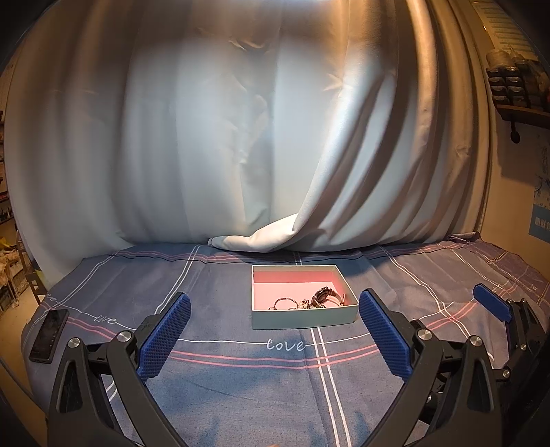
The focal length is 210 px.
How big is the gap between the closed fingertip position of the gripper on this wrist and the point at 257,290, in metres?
0.34

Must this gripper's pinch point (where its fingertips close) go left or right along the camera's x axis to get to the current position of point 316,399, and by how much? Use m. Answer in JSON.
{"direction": "right", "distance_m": 0.055}

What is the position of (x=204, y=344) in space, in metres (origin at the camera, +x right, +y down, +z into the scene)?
(-0.118, 0.186, 0.299)

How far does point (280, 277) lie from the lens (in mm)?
485

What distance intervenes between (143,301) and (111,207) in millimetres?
341

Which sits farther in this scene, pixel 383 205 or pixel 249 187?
pixel 249 187

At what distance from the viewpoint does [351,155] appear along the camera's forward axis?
16.47 inches

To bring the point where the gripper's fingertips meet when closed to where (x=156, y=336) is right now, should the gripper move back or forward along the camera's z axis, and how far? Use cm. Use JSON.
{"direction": "back", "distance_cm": 5.8}

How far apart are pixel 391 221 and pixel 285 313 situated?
1.472ft

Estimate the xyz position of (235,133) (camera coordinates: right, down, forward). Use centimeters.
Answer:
(-10.0, -24.8, 48.7)

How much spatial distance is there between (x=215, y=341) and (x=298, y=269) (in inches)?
9.84

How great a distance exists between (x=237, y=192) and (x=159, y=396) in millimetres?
510

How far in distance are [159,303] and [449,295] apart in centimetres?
68.7

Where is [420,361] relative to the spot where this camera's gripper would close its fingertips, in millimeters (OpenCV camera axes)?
(51, 11, -80)

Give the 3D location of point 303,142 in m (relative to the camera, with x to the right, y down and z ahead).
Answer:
(0.064, -0.203, 0.452)

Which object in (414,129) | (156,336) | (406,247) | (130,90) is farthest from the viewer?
(406,247)

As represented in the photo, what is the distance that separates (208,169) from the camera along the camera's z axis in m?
0.49

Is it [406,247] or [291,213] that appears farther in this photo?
[406,247]

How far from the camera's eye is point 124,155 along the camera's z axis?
16.46 inches

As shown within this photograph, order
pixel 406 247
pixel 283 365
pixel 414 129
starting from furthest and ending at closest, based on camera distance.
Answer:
pixel 406 247 > pixel 414 129 > pixel 283 365

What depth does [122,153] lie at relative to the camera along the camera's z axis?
0.41 meters

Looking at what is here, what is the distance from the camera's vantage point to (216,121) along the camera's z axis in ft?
1.42

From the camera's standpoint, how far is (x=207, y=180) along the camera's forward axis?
1.679 ft

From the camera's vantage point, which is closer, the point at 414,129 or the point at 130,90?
the point at 130,90

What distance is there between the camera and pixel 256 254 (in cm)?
61.2

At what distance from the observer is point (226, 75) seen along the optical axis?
387 millimetres

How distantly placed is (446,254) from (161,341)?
838 millimetres
